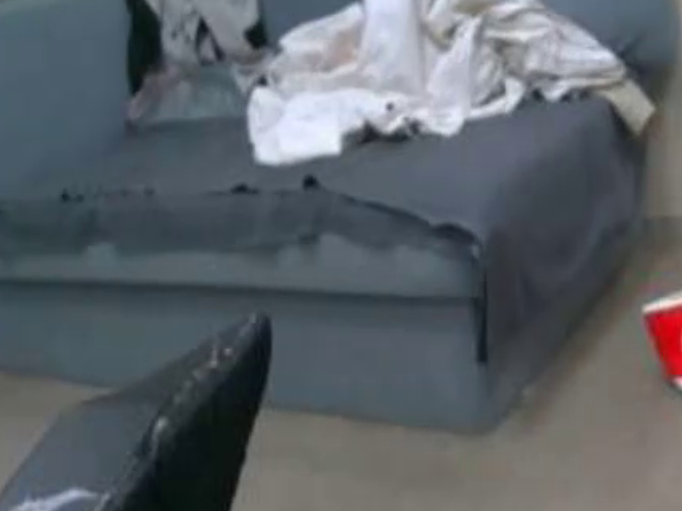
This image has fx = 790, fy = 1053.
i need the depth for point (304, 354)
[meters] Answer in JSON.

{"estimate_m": 1.25}

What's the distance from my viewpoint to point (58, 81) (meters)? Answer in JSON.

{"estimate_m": 1.91}

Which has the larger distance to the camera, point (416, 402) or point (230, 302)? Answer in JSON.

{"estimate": "point (230, 302)"}

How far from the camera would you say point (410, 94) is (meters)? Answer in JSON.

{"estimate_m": 1.38}

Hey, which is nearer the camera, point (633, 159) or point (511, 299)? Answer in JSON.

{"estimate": "point (511, 299)"}

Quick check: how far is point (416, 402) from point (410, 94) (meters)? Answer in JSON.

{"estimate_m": 0.44}

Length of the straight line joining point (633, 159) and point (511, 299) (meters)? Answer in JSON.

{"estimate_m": 0.48}

